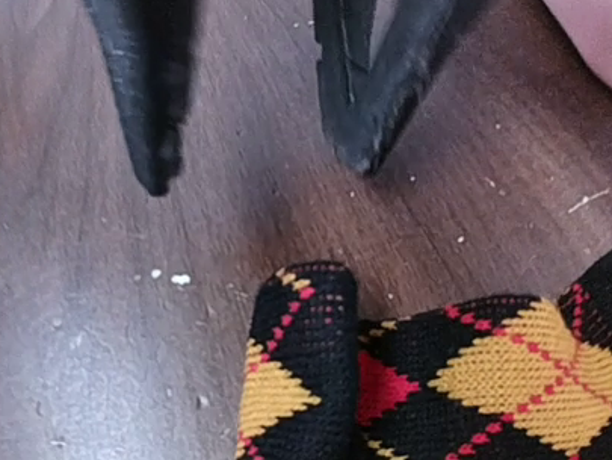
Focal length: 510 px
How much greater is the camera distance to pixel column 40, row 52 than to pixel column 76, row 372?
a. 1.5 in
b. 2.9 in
b
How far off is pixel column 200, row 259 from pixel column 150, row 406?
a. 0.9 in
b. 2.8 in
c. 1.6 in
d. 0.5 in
c
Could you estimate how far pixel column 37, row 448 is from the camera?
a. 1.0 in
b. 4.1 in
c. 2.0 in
b
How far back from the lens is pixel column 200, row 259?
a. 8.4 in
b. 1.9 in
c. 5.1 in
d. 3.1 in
c
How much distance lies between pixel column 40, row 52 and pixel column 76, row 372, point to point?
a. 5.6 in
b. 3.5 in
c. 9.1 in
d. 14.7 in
a
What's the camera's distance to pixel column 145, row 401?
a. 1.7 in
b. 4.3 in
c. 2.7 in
b
